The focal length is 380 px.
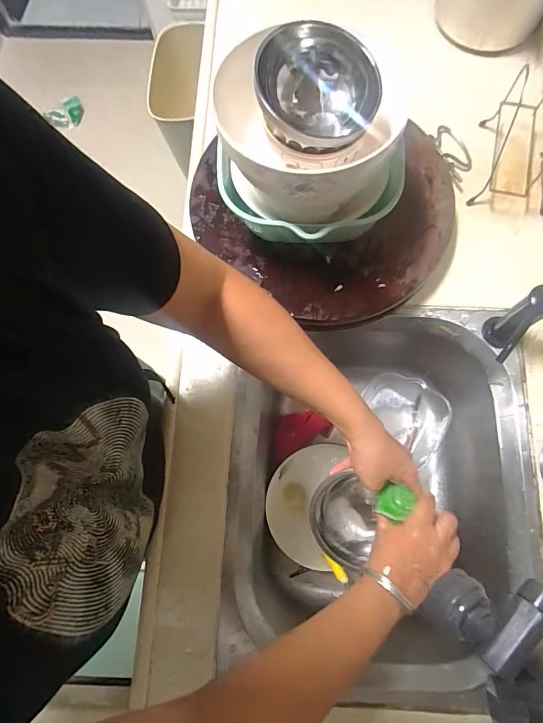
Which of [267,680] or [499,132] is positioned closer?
[267,680]

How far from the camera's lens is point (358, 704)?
40.2cm

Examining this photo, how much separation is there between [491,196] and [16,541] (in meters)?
0.704

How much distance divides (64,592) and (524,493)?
0.519 meters

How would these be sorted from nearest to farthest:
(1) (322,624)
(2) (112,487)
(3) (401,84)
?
1. (2) (112,487)
2. (1) (322,624)
3. (3) (401,84)

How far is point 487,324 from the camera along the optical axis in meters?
0.539

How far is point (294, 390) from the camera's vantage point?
38.2cm

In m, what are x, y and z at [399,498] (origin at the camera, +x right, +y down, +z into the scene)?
(0.142, 0.154, 0.398)

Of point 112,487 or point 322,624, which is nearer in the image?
point 112,487

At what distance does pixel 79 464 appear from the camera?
0.247 metres

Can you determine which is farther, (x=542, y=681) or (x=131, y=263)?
(x=542, y=681)

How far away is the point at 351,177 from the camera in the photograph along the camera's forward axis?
1.283 ft

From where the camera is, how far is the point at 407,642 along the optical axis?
452mm

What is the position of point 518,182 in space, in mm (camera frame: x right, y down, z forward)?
(393, -278, 597)

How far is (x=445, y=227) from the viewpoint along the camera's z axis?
53.3cm

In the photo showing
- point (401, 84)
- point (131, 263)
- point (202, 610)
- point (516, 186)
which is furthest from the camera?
point (401, 84)

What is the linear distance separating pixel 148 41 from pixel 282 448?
240.4 centimetres

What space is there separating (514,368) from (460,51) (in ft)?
1.936

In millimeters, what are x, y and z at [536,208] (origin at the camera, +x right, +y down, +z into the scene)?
(426, -240, 599)

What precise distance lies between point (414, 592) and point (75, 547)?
32.0 cm

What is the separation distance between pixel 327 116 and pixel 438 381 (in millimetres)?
496

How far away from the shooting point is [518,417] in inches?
19.40

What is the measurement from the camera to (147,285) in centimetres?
27.8
